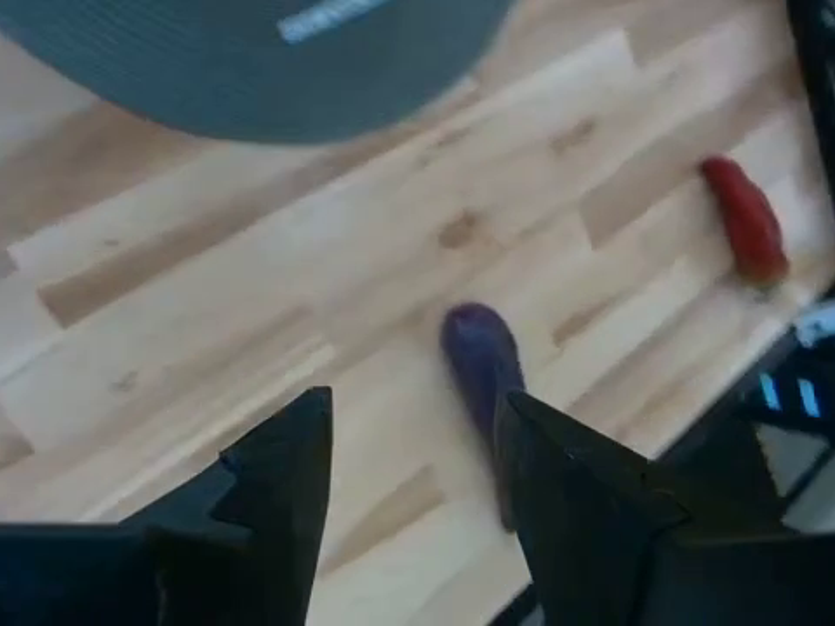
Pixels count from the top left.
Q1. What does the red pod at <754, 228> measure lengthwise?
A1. ~11.6 cm

